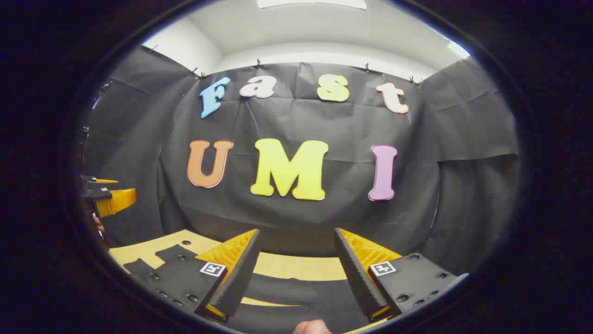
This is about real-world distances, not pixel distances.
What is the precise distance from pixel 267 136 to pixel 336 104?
0.406 meters

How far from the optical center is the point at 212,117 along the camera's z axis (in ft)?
2.287

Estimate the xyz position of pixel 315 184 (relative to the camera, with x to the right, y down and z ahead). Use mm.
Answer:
(78, 65, 640)

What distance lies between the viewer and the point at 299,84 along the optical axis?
2.359 feet

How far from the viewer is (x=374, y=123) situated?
0.661 metres

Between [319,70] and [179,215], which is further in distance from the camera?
[319,70]

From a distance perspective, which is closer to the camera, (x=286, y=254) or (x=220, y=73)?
(x=286, y=254)

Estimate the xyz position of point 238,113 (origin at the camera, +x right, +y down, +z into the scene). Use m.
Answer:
(-0.323, -0.352, 0.704)

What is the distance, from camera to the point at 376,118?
0.661m

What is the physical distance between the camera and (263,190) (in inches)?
25.50

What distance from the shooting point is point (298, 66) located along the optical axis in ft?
2.409

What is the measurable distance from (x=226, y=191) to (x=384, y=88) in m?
1.112

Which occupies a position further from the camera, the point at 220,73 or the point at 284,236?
the point at 220,73

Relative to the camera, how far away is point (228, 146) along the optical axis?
0.678 m

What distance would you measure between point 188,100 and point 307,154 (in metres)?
0.945

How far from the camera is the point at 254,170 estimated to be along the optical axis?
662 millimetres

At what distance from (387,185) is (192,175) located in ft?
3.336

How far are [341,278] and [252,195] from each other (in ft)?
1.904

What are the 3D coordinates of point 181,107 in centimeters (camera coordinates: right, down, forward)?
(-81.0, -50.1, 70.0)

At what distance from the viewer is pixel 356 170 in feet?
2.103

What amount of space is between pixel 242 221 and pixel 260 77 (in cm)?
94.5
